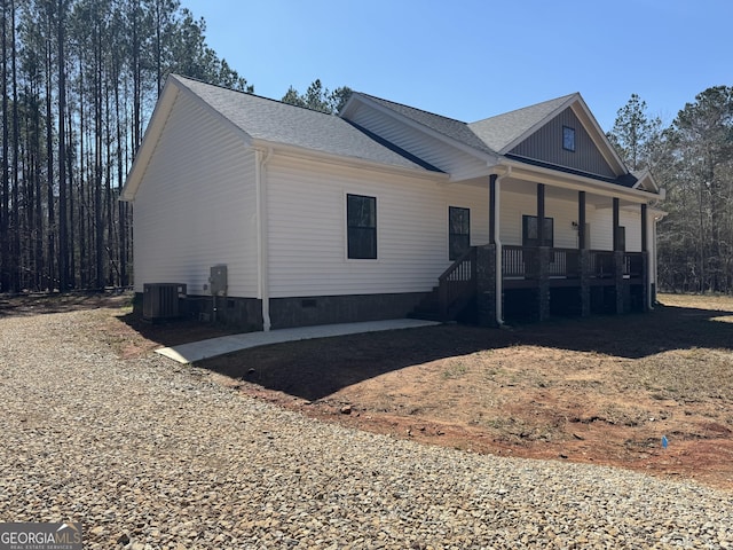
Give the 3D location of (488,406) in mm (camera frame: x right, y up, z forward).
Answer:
(1433, -1541, 5855)

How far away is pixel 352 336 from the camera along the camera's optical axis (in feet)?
32.6

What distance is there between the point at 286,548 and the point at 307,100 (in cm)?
3689

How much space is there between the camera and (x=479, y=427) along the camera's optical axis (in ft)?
17.0

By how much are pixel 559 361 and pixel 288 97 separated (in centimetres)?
3094

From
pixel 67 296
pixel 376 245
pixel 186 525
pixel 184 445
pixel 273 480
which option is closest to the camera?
pixel 186 525

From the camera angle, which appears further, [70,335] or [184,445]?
[70,335]

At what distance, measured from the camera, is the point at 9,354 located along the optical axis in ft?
29.6

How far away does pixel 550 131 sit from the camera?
1518cm

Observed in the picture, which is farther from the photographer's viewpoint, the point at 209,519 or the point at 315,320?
the point at 315,320

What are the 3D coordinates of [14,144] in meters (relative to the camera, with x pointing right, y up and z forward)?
(-17.34, 6.40, 24.53)

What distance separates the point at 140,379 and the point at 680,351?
935cm

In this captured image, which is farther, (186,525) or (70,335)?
(70,335)

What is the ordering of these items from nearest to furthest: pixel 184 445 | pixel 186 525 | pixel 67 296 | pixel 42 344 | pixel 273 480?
pixel 186 525, pixel 273 480, pixel 184 445, pixel 42 344, pixel 67 296

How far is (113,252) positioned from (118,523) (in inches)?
1282

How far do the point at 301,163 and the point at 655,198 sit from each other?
13243mm

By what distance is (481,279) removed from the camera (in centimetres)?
1246

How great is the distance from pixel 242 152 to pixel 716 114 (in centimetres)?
3260

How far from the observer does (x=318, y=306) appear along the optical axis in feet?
37.4

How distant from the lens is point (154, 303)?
12.0 m

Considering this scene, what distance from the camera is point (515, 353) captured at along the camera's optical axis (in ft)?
29.5

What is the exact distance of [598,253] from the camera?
51.1ft

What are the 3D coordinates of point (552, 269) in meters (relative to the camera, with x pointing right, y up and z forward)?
(5.49, 0.15, 14.70)
